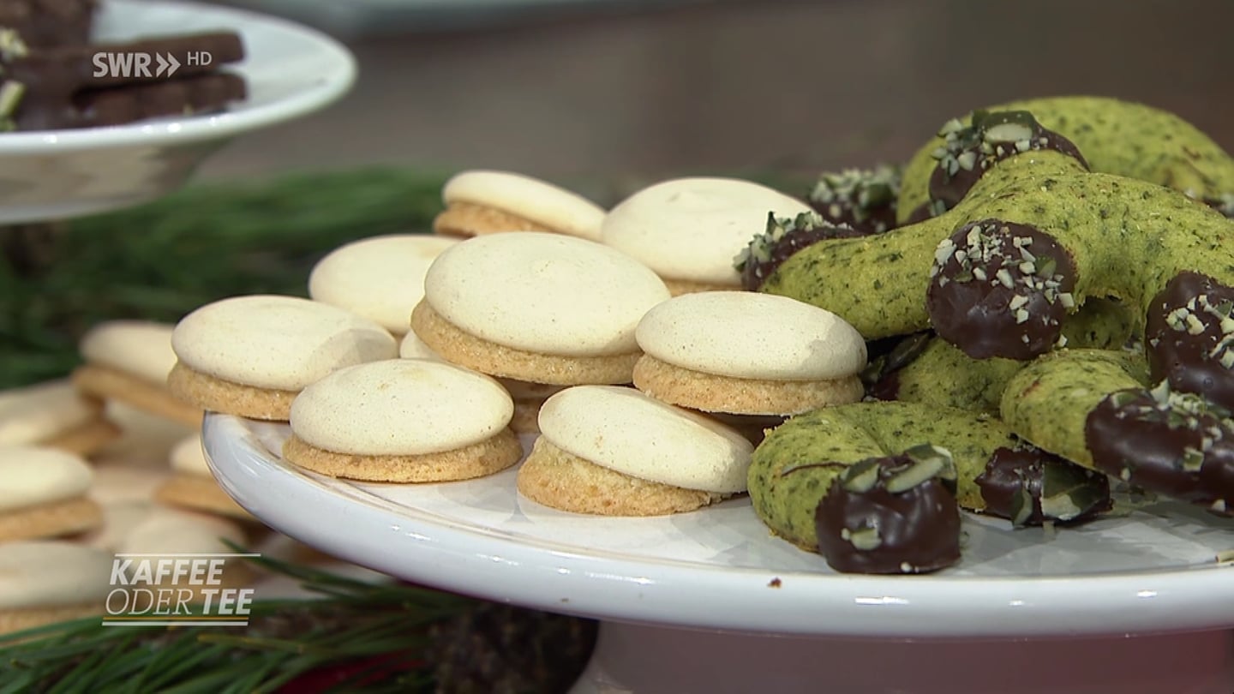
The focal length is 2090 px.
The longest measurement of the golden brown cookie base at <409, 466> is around 3.6 cm.
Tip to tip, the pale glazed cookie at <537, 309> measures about 4.0 cm.
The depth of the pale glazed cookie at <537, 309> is 32.9 cm.
